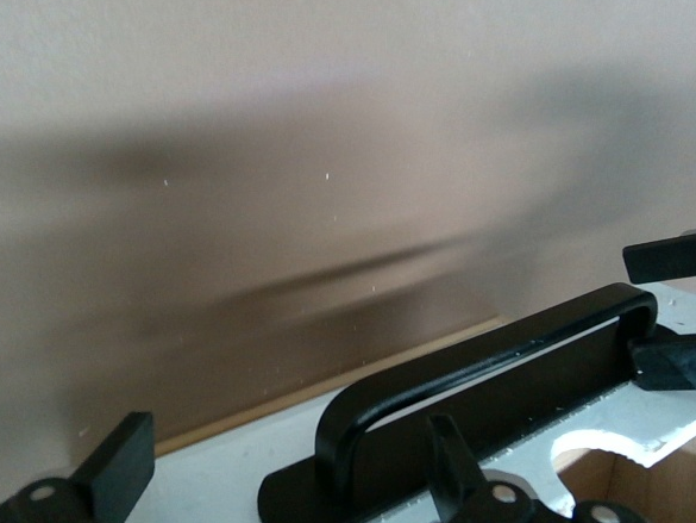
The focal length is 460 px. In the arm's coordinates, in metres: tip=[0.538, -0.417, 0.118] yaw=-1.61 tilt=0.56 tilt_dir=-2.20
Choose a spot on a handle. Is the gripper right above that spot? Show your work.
Handle: at (403, 386)
Spot straight below the gripper: (198, 284)
Offset right in the image ~ 0.037 m
Offset up in the image ~ 0.013 m (measured in the arm's xy plane; from this camera angle, the point appears below the landing spot)
Image right, in the arm's axes = (cos(yaw), sin(yaw)) = (cos(-1.61), sin(-1.61)) = (-0.039, -0.999)
Image up, in the arm's axes = (-sin(yaw), cos(yaw)) = (0.999, -0.039)
Move = offset right * image right + offset up * image up = 0.037 * (-0.039, -0.999) + 0.013 * (0.999, -0.039) = (0.012, -0.037) m
Goal = tip + move = (0.538, -0.417) + (0.012, -0.037) = (0.550, -0.454) m
Length of the move = sqrt(0.012**2 + (-0.037)**2) = 0.039 m
Lined up (within 0.02 m)? 0.039 >= 0.02, so no
